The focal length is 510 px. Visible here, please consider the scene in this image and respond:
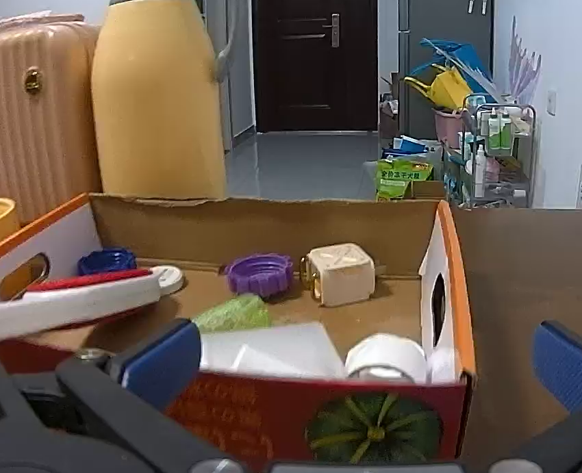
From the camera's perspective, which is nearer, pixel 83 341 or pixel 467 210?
pixel 83 341

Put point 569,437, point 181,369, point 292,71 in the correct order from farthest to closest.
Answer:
point 292,71
point 181,369
point 569,437

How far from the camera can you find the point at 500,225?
51.5cm

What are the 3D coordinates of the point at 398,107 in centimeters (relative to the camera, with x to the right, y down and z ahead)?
(66.2, -80.5, 305.3)

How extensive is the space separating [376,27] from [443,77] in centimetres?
208.5

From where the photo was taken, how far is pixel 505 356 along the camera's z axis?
0.307m

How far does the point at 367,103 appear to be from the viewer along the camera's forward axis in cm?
451.7

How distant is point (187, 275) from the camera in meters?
0.449

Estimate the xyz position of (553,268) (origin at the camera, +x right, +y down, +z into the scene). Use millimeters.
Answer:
(234, 32, 414)

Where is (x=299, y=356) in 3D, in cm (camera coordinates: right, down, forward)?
(0.3, 5.4, 22.7)

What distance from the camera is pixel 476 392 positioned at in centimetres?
27.9

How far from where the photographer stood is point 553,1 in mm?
1520

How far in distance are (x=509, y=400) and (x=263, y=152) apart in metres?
4.072

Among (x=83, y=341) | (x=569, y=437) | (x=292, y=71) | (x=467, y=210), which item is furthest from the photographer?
(x=292, y=71)

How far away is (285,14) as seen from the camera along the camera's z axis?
4.389 metres

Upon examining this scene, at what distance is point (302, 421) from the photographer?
20.9cm

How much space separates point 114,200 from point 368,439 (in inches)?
13.31

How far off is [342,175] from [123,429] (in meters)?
3.449

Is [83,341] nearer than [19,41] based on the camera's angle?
Yes

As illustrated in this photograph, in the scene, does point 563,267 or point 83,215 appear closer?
point 563,267

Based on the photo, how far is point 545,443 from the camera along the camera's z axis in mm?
60

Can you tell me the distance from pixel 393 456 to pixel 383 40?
4.533 metres

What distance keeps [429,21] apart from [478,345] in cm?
278.1
